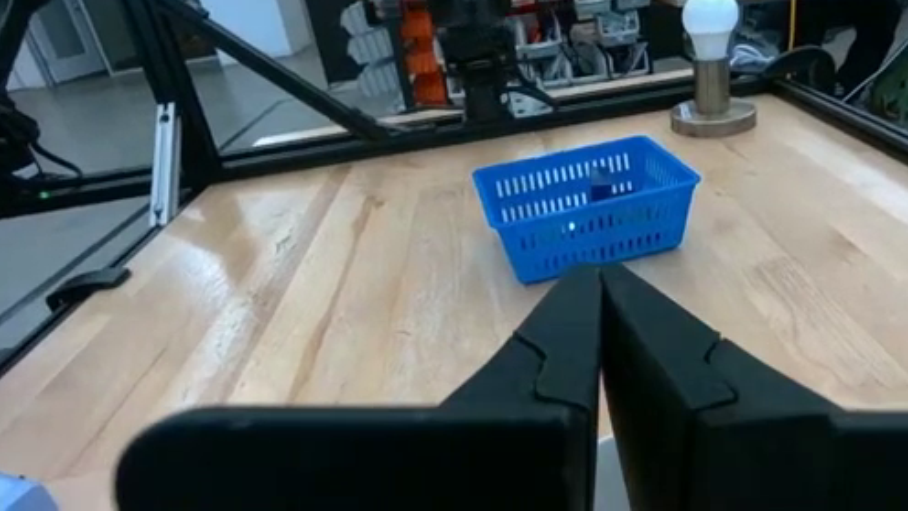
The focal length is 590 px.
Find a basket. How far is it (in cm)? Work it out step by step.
Pixel: (564, 228)
Opposite edges: (495, 228), (698, 178)
Size in pixels = √((698 − 495)² + (228 − 178)²) = 209 px
Physical size ≈ 15.0 cm
Distance = focal length × physical size / size in pixels = 590 × 15.0 / 209 = 42.3 cm
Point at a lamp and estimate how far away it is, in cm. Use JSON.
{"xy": [714, 116], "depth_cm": 66.3}
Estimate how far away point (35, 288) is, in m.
2.310
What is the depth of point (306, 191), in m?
0.664
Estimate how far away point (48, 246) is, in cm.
270.9
